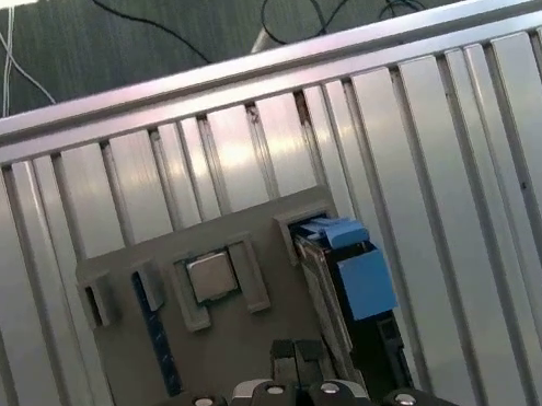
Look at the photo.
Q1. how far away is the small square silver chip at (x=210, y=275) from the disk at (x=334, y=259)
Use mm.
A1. 157 millimetres

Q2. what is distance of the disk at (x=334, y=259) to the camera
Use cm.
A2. 18.9 centimetres

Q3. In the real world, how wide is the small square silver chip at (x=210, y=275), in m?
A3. 0.032 metres

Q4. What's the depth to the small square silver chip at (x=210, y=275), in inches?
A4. 12.8 inches

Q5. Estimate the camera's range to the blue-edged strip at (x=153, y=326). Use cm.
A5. 31.7 centimetres

